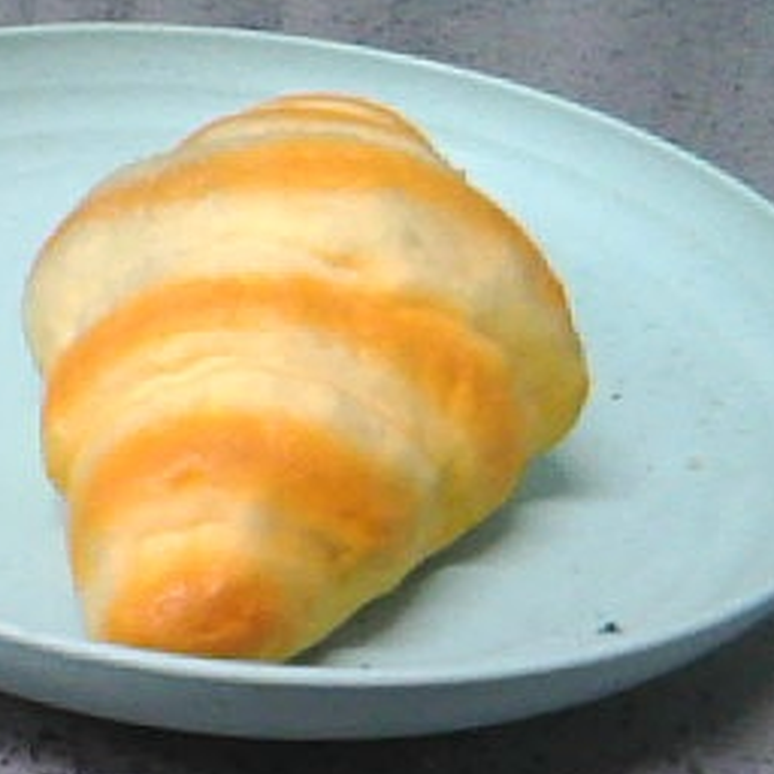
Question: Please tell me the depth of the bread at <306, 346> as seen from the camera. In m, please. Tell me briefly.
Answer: The bread at <306, 346> is at a depth of 0.193 m.

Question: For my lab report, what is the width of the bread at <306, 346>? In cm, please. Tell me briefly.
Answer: The width across the bread at <306, 346> works out to 7.4 cm.

